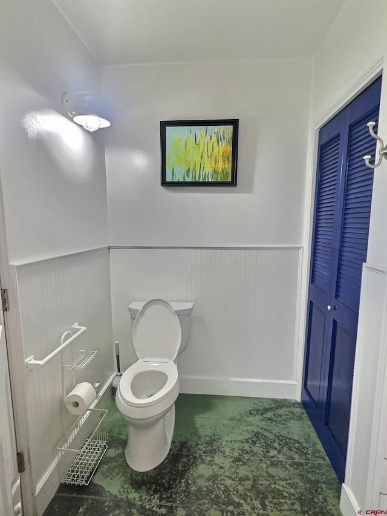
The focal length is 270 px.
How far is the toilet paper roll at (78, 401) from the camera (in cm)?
148.2
